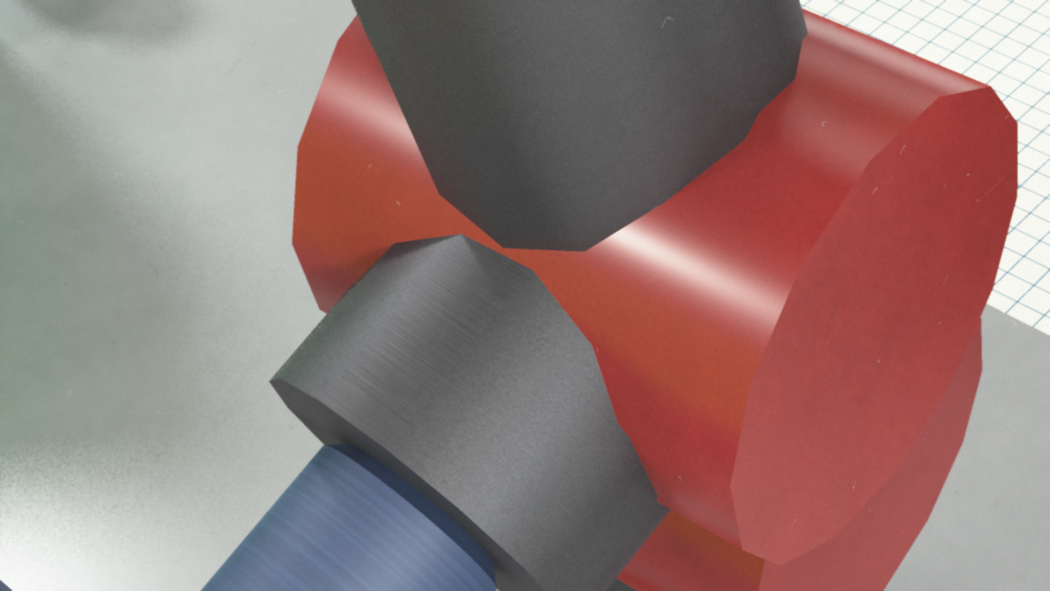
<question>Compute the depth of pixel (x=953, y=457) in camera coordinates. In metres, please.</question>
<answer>~0.519 metres</answer>
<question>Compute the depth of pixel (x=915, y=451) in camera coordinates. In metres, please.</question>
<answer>~0.495 metres</answer>
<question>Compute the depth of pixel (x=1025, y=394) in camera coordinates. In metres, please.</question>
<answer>~0.710 metres</answer>
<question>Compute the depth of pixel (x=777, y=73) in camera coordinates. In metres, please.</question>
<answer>~0.359 metres</answer>
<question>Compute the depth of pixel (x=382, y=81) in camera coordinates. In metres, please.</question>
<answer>~0.387 metres</answer>
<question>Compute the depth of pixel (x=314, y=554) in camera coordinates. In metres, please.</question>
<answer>~0.373 metres</answer>
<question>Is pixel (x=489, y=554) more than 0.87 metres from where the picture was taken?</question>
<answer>No</answer>
